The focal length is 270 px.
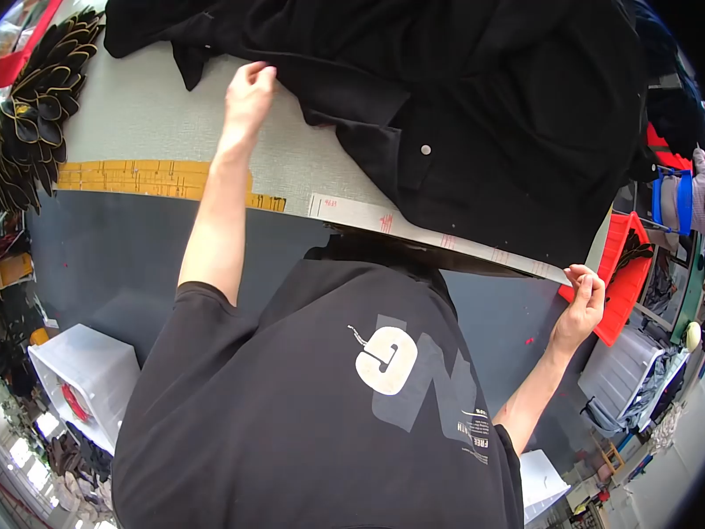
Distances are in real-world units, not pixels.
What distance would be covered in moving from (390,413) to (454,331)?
0.178 metres

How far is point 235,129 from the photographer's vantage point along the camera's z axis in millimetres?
261

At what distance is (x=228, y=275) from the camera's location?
0.983 ft

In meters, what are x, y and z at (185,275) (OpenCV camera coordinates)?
(-0.196, 0.012, 0.277)

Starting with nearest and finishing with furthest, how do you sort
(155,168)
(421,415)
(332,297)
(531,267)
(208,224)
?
(421,415) < (208,224) < (332,297) < (155,168) < (531,267)

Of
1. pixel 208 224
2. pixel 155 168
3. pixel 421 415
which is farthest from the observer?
pixel 155 168

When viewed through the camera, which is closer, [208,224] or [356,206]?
[208,224]

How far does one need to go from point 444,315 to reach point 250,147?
1.096 ft

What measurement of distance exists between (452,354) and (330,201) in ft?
0.932

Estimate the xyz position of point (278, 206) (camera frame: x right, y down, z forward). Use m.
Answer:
(-0.117, -0.094, 0.417)

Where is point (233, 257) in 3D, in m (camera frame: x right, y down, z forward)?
(-0.141, -0.009, 0.303)

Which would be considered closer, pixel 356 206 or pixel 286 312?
pixel 286 312

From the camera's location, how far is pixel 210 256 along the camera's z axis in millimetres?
279

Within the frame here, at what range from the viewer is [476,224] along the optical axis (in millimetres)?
420

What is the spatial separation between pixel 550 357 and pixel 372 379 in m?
0.274

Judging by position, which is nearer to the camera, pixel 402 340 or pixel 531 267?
pixel 402 340

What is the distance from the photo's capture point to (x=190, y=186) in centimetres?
39.9

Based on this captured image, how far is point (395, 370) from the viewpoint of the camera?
10.37 inches

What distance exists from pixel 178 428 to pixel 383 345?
219 millimetres

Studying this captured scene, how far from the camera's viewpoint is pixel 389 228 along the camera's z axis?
428mm

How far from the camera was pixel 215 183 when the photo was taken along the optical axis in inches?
10.49

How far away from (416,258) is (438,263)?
0.050 metres

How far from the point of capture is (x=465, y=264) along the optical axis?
53.1cm
